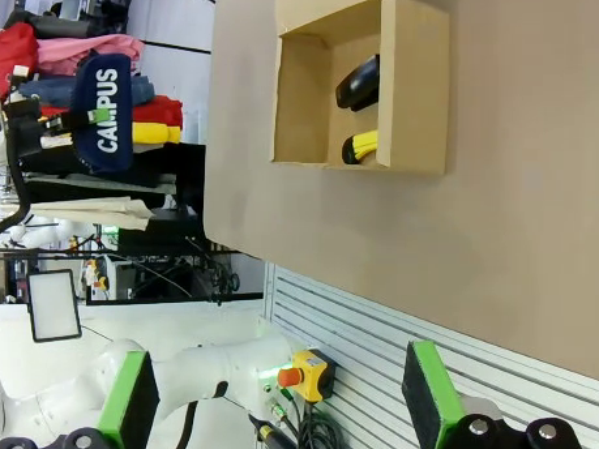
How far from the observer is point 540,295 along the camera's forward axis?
0.394 metres

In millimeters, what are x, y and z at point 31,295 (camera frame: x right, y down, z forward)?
(-660, 179, 1033)

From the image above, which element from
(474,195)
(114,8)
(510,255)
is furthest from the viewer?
(114,8)

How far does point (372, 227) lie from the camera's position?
0.600 meters

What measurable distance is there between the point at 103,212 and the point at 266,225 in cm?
130.6

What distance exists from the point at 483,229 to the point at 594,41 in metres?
0.214

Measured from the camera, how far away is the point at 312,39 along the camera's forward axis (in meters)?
0.639

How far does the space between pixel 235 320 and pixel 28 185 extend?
1144mm

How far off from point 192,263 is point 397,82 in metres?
3.269

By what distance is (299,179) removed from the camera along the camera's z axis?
747 mm

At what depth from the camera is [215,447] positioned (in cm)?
119.2

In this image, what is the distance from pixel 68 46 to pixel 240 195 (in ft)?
4.747

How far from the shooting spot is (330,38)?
0.630 metres

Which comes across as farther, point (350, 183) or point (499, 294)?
point (350, 183)

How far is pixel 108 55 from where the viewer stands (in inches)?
29.26

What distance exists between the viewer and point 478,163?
0.457 metres

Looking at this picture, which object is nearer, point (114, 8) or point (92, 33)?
point (92, 33)

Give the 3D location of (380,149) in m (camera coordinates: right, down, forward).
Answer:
(0.080, -0.073, 0.456)

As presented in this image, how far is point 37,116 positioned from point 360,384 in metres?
0.726

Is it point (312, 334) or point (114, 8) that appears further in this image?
point (114, 8)

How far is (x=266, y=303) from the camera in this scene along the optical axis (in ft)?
3.654

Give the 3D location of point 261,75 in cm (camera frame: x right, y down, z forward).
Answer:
(-6.9, -27.9, 85.1)

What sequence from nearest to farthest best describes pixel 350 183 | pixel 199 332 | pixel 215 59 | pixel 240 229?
pixel 350 183
pixel 240 229
pixel 215 59
pixel 199 332
